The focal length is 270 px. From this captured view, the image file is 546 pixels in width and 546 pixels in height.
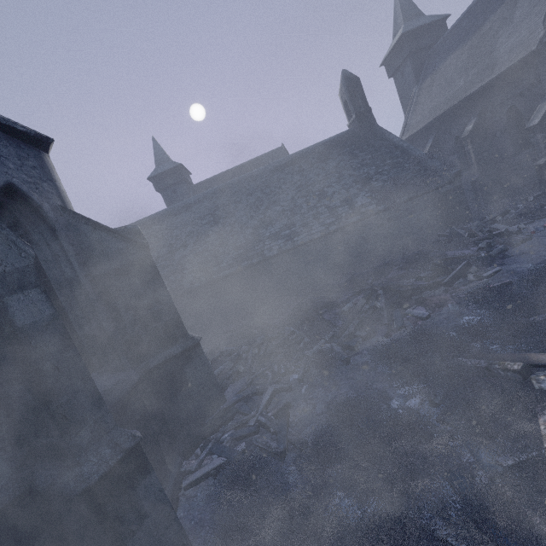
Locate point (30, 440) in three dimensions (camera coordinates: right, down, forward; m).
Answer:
(-2.92, 2.02, 3.29)

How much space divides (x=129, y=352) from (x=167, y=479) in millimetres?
2617

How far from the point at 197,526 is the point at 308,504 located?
2.11 m

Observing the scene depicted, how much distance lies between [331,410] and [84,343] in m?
4.95

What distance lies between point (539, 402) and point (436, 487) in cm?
191

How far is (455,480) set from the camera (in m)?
3.54

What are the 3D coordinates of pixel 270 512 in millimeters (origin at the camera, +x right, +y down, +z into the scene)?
(-44, 3537, 4035)

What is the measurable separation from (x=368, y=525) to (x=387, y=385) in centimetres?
305

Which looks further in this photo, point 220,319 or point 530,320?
point 220,319

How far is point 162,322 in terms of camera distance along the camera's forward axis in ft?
20.9

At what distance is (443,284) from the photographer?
9.02 meters

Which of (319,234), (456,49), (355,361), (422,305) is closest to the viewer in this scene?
(355,361)

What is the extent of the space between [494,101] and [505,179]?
181 inches

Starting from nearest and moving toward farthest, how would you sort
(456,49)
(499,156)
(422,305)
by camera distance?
(422,305)
(499,156)
(456,49)

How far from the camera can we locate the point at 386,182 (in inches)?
650

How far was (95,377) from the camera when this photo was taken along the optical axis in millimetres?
5141

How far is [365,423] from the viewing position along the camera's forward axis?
16.3ft

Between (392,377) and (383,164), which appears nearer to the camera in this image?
(392,377)

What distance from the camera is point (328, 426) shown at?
16.3ft

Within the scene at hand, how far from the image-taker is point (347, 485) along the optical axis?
4.03m

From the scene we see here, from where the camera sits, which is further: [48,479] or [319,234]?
[319,234]

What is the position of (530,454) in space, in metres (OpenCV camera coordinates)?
(3.04, 2.14, 3.22)

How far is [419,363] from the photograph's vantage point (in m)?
5.59
